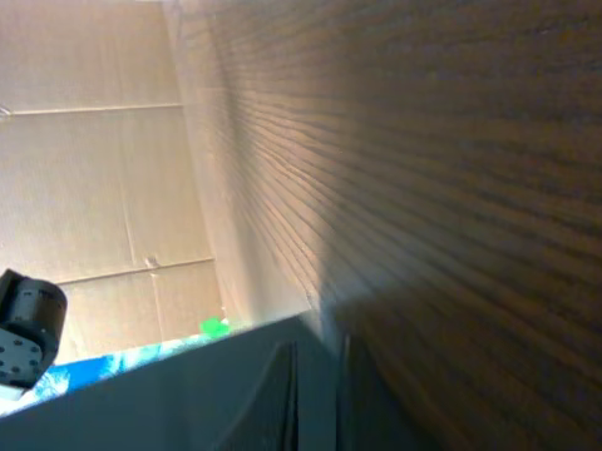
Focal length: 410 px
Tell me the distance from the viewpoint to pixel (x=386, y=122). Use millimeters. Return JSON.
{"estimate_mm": 129}
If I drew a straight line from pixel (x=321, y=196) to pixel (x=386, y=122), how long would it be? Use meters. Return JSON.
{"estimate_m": 0.074}
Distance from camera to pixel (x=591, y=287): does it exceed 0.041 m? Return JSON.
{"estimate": true}
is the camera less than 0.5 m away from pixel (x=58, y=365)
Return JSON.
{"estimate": false}
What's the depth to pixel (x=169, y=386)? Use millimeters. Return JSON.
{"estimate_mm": 178}
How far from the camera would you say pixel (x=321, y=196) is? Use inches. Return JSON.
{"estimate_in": 7.8}
